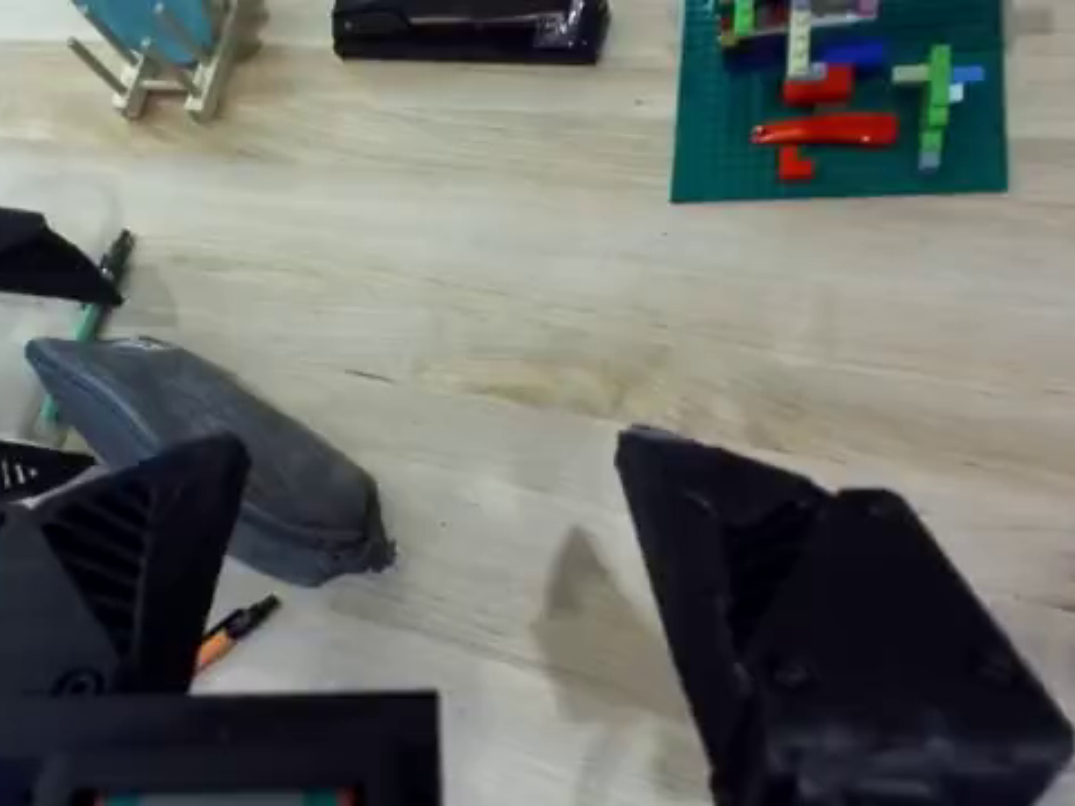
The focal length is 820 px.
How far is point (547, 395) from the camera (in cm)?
45.5
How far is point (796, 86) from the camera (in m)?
0.431
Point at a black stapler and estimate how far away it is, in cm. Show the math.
Position in the image: (534, 32)
Edges: (334, 32), (605, 32)
Apparent span = 605 − 334 = 271 px
True span ≈ 18.0 cm
Distance from the camera = focal length × true span / apparent span = 820 × 18.0 / 271 = 54.5 cm
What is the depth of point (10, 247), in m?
0.481
